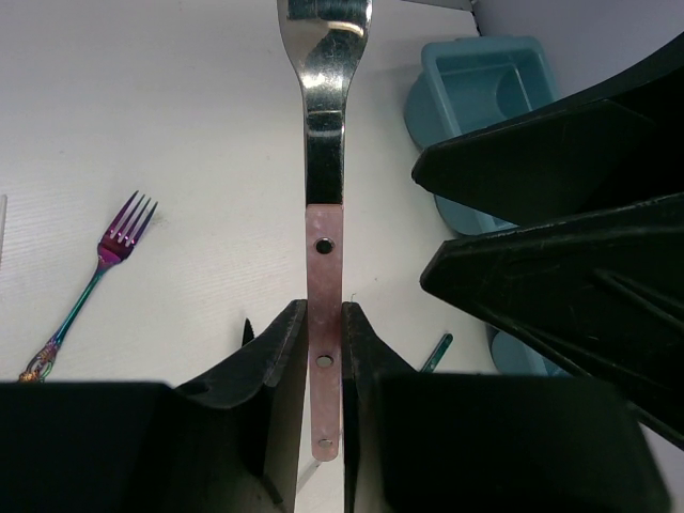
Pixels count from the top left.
Estimate the distance between the camera and pixel <608, 391>. Reply in plain English.
Pixel <608, 391> sits about 34 millimetres away.
Depth to pixel <360, 142>, please. Reply in plain English.
About 537 millimetres.
Give me the range from the camera to pixel <329, 182>. Reply in plain English.
Somewhere near 117 millimetres.
Let me know the depth of pixel <174, 230>. Reply in plain English.
Around 392 millimetres.
Which is further off, pixel <55, 63> or pixel <294, 188>? Reply in plain English.
Pixel <294, 188> is further.
How much distance separates the camera from pixel <346, 19>? Reply in plain English.
104 millimetres, roughly.
Compute the norm of the vector from pixel <294, 188> to pixel <360, 142>. Reply in plain English.
About 124 millimetres apart.
